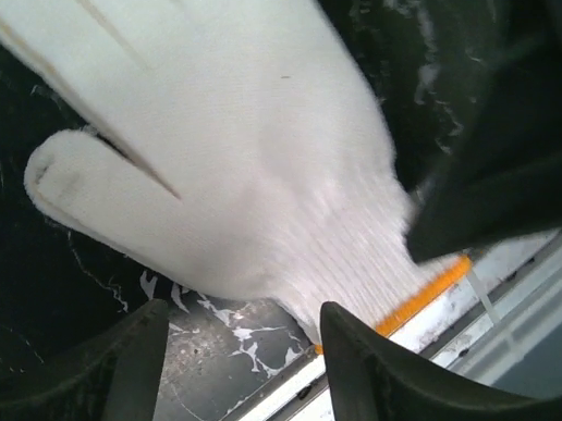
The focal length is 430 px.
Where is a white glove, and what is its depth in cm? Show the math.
Location: (255, 188)
Edges: (50, 217), (356, 67)
Size in pixels = √((356 - 50)² + (217 - 67)²) = 341 px
Real size ≈ 15.3 cm
Depth = focal length × real size / size in pixels = 430 × 15.3 / 341 = 19.3 cm
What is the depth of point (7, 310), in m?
0.186
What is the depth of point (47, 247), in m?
0.187
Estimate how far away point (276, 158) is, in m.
0.193
